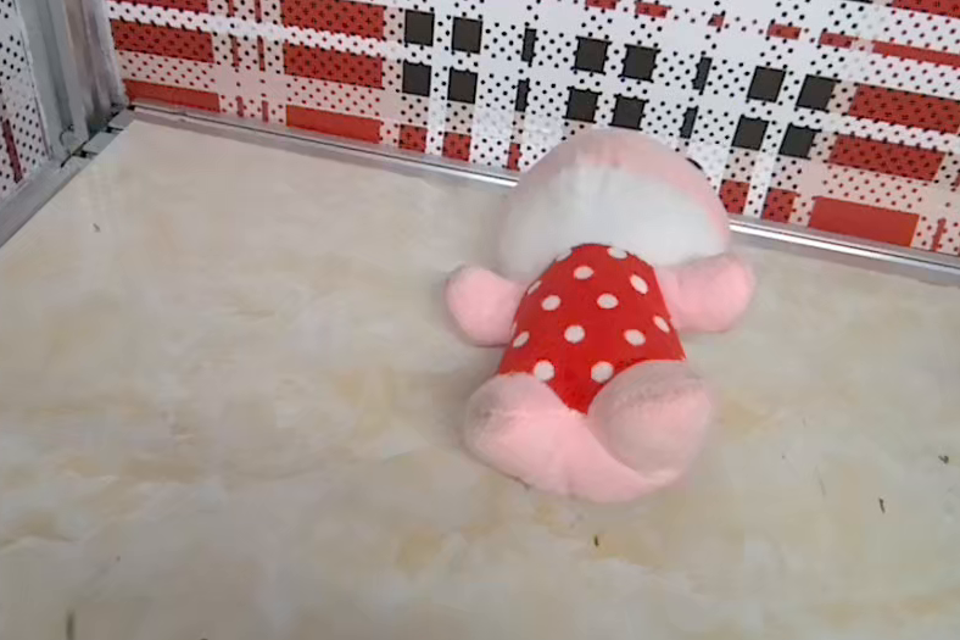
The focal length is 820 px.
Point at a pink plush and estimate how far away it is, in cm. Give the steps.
Pixel: (620, 274)
Edges: (535, 486), (647, 139)
Apparent span = √((647 − 535)² + (486 − 139)²) = 365 px
True span ≈ 15.9 cm
Distance = focal length × true span ÷ apparent span = 820 × 15.9 ÷ 365 = 35.7 cm
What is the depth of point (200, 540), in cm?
30.7
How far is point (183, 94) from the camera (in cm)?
57.0
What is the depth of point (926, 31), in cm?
47.5
